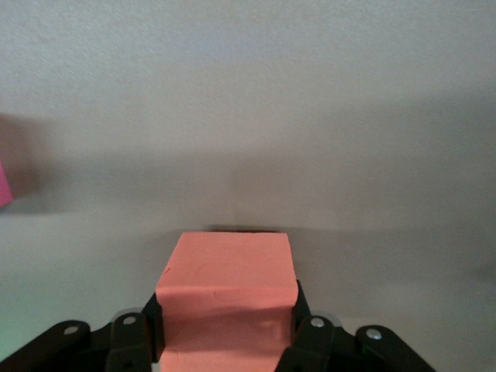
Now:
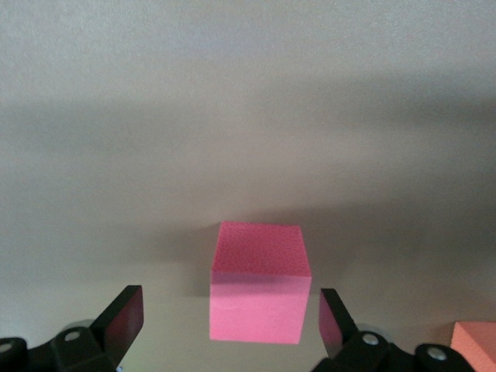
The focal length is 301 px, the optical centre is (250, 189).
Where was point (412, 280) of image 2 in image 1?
[156, 177]
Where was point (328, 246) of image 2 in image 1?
[28, 134]
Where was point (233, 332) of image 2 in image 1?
out of view
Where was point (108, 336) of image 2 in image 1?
on the gripper
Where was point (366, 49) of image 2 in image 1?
out of view
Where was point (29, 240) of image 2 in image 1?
out of view
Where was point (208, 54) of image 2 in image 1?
out of view
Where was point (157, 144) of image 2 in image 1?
out of view
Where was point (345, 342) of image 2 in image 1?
on the gripper
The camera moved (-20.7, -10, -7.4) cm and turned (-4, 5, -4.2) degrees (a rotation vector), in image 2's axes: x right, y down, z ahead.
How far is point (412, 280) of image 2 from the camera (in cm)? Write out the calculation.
In image 1: (156, 177)
Lens distortion: small
Without the rotation = (156, 177) rotated by (4, -5, 4.2) degrees = (128, 147)
Parallax in x = 128 - 412 = -284 px
Pixels from centre = 128 - 250 = -122 px
Depth = (focal length × move right - pixels from centre × move ahead) / parallax = (301 × (-20.7) - (-122) × (-7.4)) / (-284) = (-6230.7 - 902.8) / (-284) = -7133.5 / (-284) = 25.1 cm
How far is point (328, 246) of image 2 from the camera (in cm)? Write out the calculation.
In image 1: (28, 134)
Lens distortion: small
Without the rotation = (28, 134) rotated by (4, -5, 4.2) degrees = (-14, 88)
Parallax in x = -14 - 328 = -342 px
Pixels from centre = -14 - 250 = -264 px
Depth = (focal length × move right - pixels from centre × move ahead) / parallax = (301 × (-20.7) - (-264) × (-7.4)) / (-342) = (-6230.7 - 1953.6) / (-342) = -8184.3 / (-342) = 23.9 cm
